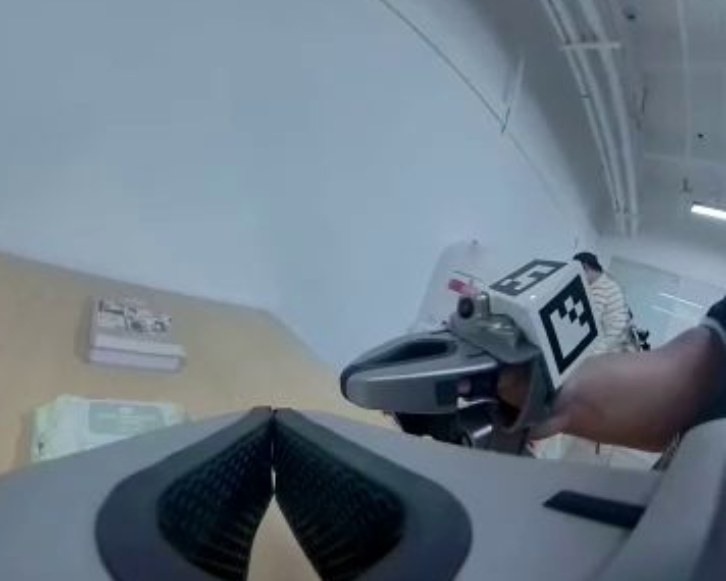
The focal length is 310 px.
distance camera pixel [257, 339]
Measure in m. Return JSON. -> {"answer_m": 0.820}
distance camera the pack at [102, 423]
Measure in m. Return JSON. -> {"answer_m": 0.234}
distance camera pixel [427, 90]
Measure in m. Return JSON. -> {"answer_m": 1.334}
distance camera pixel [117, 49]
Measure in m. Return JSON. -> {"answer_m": 0.518}
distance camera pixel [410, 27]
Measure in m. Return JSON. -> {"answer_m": 1.176}
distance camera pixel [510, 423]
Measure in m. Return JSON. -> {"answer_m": 0.222}
